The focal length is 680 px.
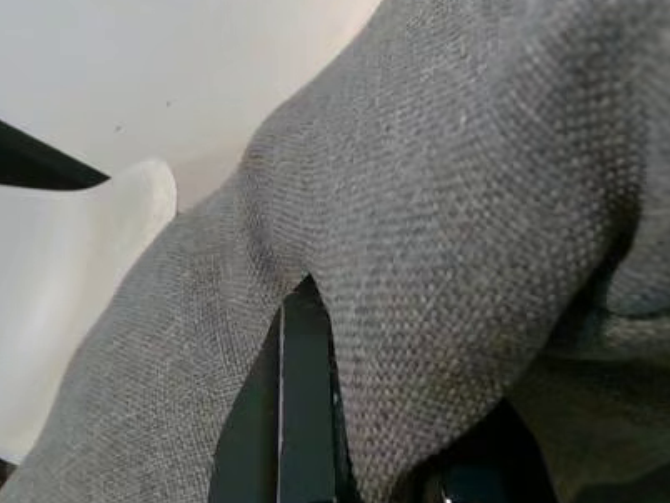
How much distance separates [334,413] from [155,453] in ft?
0.171

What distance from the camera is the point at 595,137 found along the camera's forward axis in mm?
62

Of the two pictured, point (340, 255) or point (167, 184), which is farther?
point (167, 184)

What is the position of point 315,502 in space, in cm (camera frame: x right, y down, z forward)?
(-0.2, 2.4, 6.5)

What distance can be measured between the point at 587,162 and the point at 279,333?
3.9 cm

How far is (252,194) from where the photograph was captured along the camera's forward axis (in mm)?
135

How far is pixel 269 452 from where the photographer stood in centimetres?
6.9

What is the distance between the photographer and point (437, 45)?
0.269ft

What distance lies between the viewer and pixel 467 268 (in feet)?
0.214

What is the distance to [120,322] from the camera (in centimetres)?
14.1

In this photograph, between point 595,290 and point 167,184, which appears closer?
point 595,290

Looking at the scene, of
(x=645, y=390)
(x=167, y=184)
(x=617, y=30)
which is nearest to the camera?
(x=617, y=30)

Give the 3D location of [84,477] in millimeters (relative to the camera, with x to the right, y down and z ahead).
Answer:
(-43, 39, 116)

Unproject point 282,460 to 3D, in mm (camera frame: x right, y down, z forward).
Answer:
(-5, 21, 68)

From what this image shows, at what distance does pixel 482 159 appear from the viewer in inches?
2.54

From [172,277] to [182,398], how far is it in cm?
3.1

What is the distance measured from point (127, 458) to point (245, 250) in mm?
42

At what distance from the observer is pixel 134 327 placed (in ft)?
0.448

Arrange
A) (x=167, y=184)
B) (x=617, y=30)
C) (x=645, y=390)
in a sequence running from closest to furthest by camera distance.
(x=617, y=30) < (x=645, y=390) < (x=167, y=184)

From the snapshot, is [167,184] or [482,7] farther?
[167,184]

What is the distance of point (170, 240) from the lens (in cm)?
15.2

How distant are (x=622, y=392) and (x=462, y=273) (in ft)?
0.100

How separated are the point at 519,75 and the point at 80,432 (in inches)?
4.00
